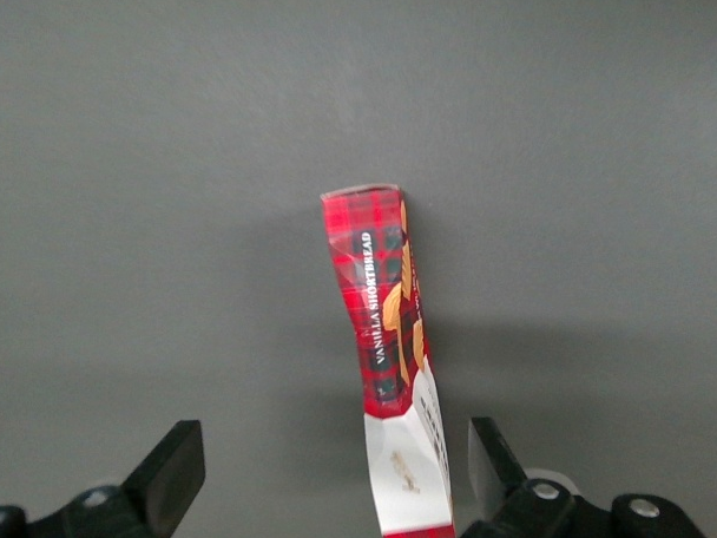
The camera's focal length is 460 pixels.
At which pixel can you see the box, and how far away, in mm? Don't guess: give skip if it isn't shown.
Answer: (387,329), 254 millimetres
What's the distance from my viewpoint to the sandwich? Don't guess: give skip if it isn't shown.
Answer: skip
